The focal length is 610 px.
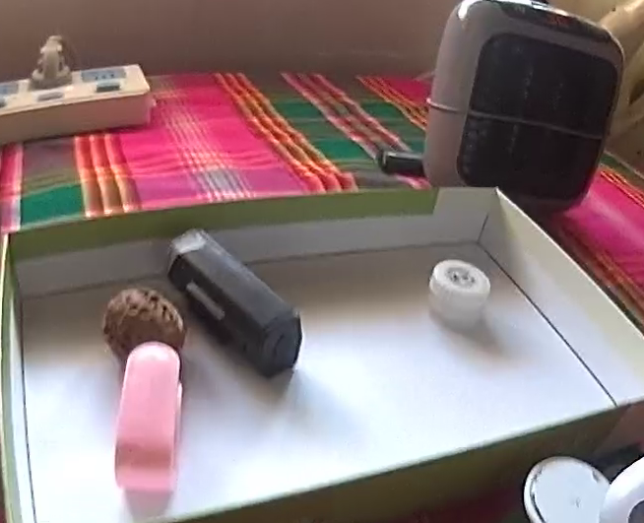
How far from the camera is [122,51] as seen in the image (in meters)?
0.549

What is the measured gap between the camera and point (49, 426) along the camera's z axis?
18.7cm

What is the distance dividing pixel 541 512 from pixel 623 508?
3.0 cm

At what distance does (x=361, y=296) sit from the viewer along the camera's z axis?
0.272 m

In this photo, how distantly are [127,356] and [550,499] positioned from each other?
14.9 cm

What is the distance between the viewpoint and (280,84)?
1.736 ft

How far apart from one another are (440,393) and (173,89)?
0.368 metres

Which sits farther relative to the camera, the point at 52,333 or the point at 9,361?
the point at 52,333

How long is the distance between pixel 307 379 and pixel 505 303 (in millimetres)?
115

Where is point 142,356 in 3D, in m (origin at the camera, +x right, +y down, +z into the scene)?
(-0.058, 0.029, 0.187)

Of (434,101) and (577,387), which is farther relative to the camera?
(434,101)

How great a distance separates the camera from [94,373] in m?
0.211

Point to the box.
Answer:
[334,519]

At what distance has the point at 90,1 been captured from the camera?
0.513 metres

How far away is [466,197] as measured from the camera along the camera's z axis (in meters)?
0.305

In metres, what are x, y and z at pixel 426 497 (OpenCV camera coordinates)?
(0.032, 0.071, 0.172)

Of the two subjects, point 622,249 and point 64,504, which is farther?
point 622,249

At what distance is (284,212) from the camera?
0.270m
